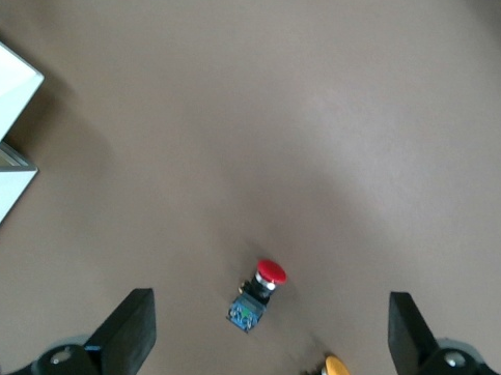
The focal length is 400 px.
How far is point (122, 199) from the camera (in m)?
0.508
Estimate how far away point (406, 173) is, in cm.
47.3
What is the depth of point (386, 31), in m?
0.476
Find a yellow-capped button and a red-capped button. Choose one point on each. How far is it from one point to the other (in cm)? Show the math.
Yellow-capped button: at (337, 372), depth ≈ 45.4 cm
Red-capped button: at (271, 270), depth ≈ 46.7 cm
Offset across the image ≈ 13.6 cm
Depth offset = 46.7 - 45.4 = 1.3 cm
Total distance = √(offset across the image² + depth offset²) = √(13.6² + 1.3²) = 13.7 cm
